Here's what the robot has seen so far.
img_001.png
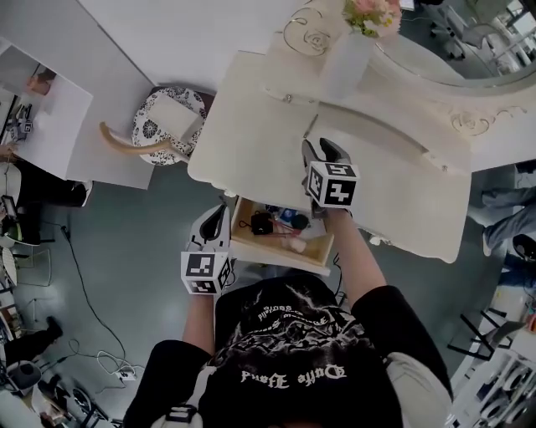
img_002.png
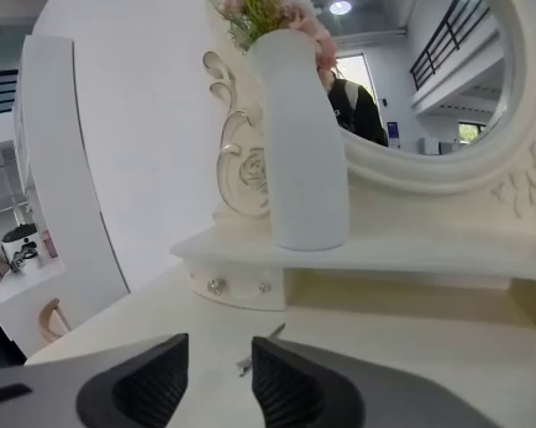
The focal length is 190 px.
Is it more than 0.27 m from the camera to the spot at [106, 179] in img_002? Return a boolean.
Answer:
true
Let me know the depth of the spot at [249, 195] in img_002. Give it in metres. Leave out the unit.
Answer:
0.321
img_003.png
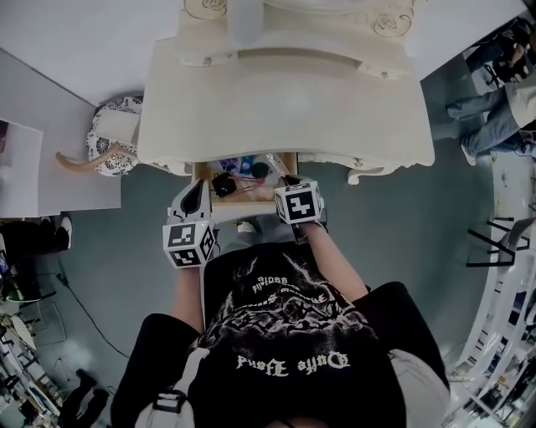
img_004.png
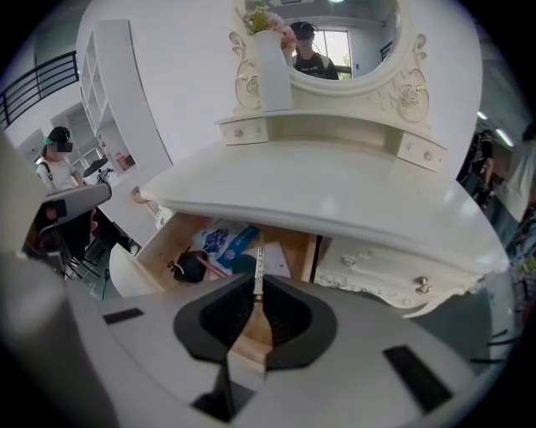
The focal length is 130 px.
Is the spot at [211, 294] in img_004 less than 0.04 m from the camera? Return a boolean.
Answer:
false
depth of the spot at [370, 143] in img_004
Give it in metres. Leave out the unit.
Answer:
0.325
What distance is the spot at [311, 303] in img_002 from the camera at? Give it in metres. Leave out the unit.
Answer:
0.248
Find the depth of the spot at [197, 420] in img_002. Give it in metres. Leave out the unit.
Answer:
0.089
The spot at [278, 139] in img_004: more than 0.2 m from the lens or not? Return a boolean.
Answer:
true
